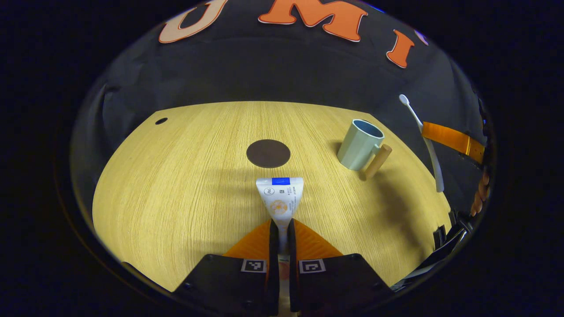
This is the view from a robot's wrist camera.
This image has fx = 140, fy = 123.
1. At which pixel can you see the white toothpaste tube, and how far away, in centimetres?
(280,199), 13 centimeters
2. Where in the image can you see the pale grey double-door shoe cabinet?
No pale grey double-door shoe cabinet in view
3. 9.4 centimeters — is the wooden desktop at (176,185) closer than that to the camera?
Nope
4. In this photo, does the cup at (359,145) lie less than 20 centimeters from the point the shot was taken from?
Nope
